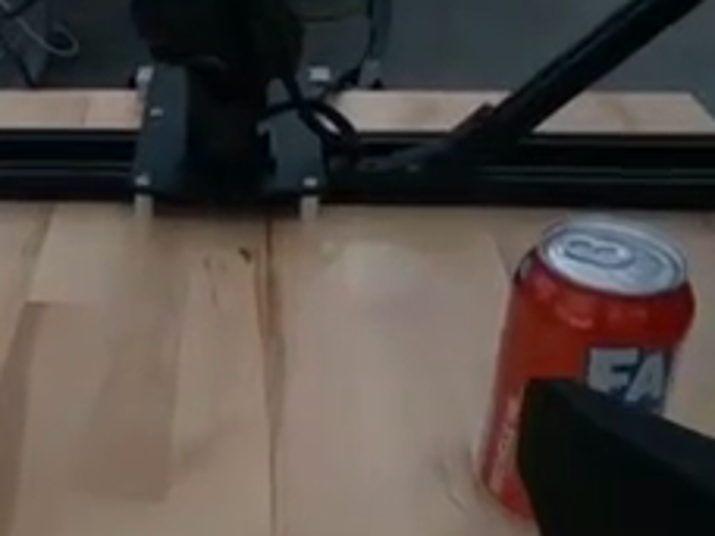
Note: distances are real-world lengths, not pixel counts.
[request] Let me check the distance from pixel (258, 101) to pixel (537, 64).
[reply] Around 2620 mm.
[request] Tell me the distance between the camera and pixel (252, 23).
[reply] Its depth is about 616 mm.
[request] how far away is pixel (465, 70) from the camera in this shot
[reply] Estimated at 3101 mm.
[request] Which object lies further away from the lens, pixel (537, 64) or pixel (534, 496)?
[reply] The more distant is pixel (537, 64).
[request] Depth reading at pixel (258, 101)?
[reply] Looks like 667 mm.
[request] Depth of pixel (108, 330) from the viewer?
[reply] It's roughly 550 mm from the lens.
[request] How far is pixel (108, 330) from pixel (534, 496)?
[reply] Approximately 464 mm.
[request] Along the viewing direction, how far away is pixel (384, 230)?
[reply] 664 mm.
